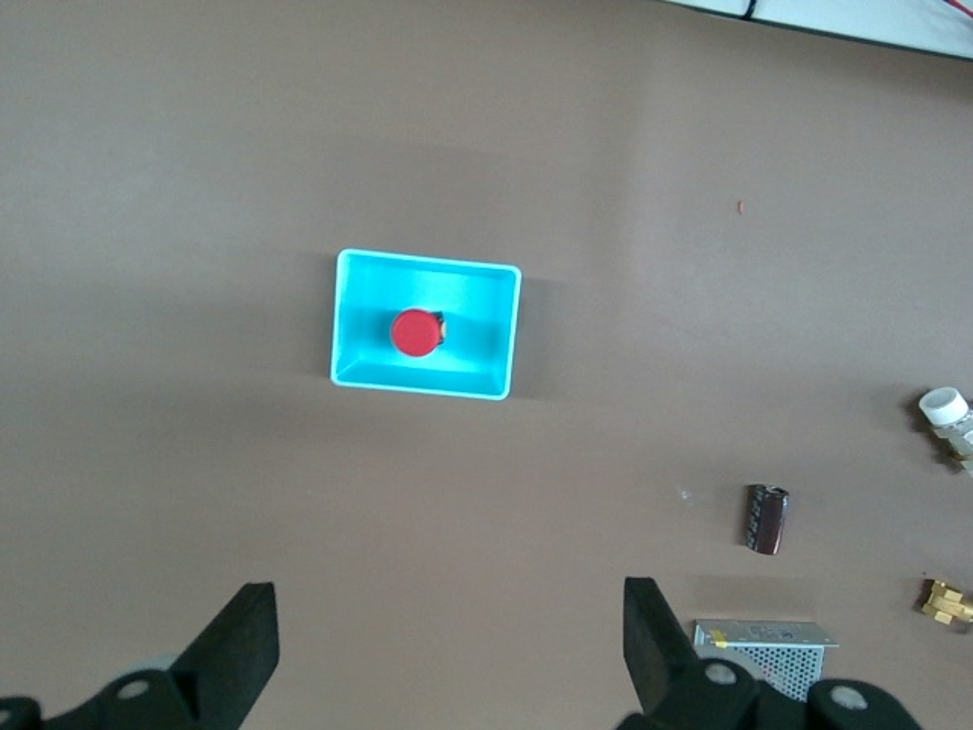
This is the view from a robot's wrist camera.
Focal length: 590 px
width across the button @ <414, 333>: 1.6 inches
